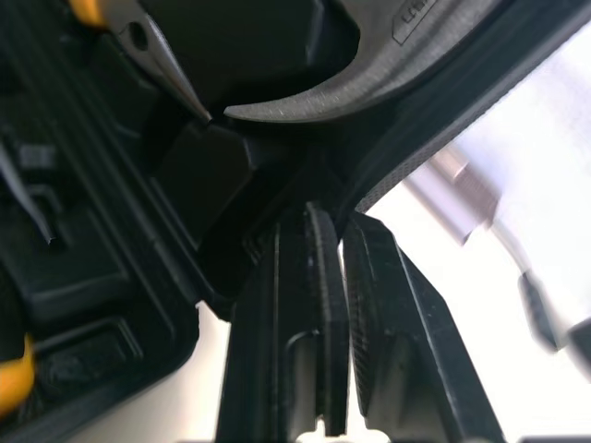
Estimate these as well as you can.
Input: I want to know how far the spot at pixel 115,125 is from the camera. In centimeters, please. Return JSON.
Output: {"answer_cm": 14.3}
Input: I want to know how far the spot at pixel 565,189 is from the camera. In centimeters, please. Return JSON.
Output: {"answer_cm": 47.8}
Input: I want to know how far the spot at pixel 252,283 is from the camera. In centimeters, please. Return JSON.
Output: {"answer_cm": 6.7}
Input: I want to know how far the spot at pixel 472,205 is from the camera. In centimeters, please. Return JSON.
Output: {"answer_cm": 50.6}
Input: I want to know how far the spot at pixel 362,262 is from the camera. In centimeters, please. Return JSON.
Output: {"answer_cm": 7.1}
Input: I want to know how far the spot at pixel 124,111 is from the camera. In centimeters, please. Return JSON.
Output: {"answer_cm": 14.2}
